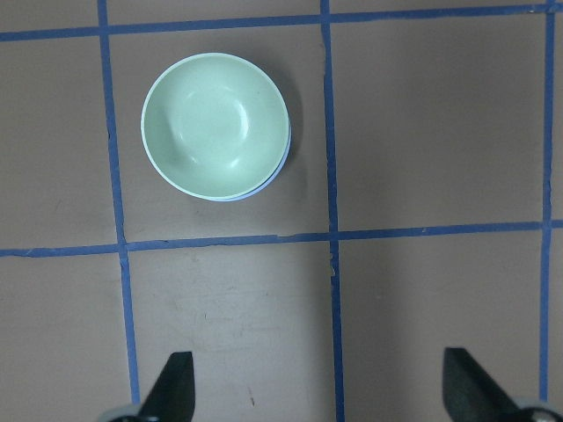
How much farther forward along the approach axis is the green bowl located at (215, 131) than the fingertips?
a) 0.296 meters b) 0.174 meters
a
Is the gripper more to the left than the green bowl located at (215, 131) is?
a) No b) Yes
a
